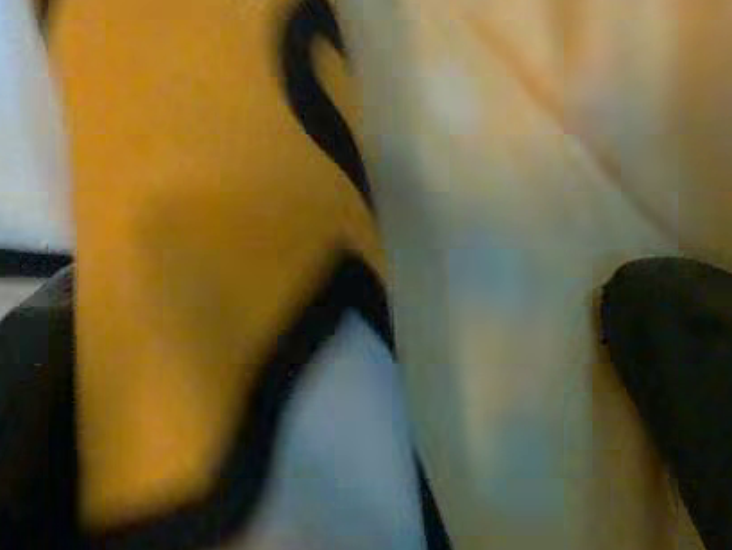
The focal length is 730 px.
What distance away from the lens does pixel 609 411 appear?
0.322 feet

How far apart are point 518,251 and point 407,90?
2.9 centimetres

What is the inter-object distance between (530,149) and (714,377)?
3.9cm

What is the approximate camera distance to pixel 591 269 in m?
0.10

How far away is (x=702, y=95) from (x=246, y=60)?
0.197ft

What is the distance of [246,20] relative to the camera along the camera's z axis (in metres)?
0.08

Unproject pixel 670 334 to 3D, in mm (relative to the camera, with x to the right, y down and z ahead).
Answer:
(35, 7, 85)

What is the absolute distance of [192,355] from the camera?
0.07 m

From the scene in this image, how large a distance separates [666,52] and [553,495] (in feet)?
0.20

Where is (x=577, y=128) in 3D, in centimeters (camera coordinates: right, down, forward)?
(2.9, -2.0, 9.9)

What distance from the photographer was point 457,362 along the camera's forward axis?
10.0 centimetres

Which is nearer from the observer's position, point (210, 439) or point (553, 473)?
point (210, 439)

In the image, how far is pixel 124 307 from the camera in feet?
0.22

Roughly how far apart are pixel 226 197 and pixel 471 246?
0.04 metres

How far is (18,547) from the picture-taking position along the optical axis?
6.2cm

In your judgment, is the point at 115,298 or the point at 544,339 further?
the point at 544,339

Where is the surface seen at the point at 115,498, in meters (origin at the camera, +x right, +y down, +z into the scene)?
(-0.022, 0.020, 0.066)

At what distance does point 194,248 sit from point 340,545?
0.098 feet

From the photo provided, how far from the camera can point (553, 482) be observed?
0.311 ft

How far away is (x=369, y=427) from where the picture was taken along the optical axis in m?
0.07
